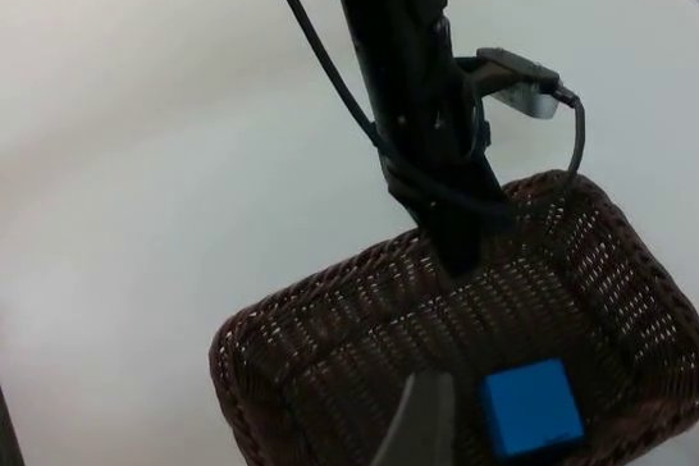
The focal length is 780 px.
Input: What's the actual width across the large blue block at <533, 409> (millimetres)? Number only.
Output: 61
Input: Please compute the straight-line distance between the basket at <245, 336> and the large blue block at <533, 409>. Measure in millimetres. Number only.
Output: 187
